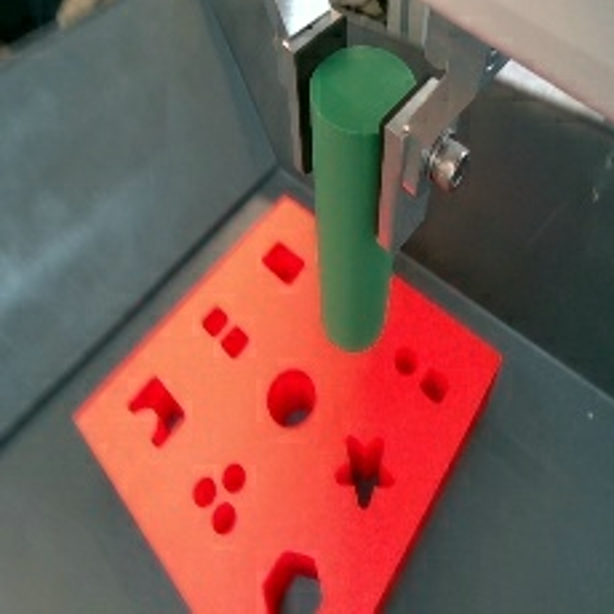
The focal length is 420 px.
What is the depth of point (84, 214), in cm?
39.8
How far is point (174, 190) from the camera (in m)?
0.441
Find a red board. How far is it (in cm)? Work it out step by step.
Location: (252, 455)
Edges: (149, 334), (414, 533)
Span in pixels = sqrt((414 - 149)**2 + (533 - 334)**2) = 331 px
True span ~ 23.3 cm
Distance = focal length * true span / span in pixels = 420 * 23.3 / 331 = 29.6 cm
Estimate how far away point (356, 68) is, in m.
0.126
